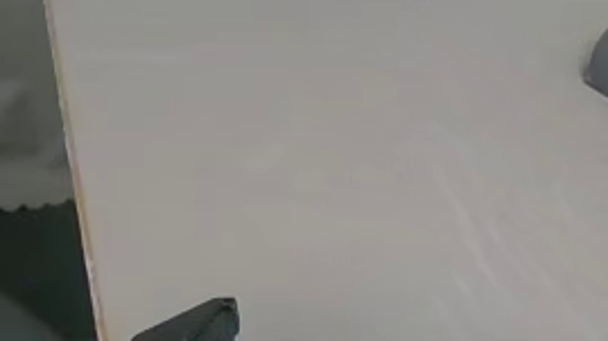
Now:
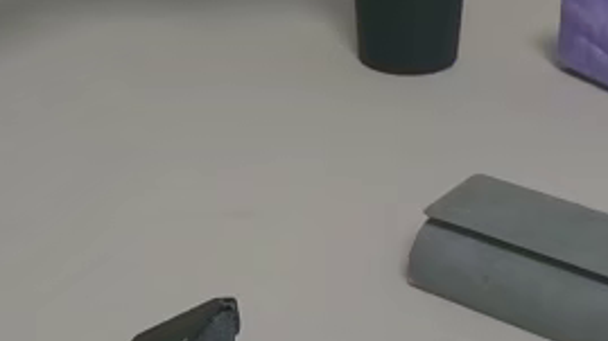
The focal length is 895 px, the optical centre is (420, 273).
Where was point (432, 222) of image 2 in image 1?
out of view
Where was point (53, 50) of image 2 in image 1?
out of view
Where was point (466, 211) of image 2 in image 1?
out of view
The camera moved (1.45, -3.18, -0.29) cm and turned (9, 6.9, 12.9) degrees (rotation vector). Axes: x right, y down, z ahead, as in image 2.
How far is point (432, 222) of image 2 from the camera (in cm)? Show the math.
In image 1: out of view, so can't triangulate
Depth by eye ≈ 35.6 cm
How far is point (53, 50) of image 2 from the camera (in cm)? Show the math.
In image 1: out of view, so can't triangulate
Depth by eye ≈ 55.2 cm
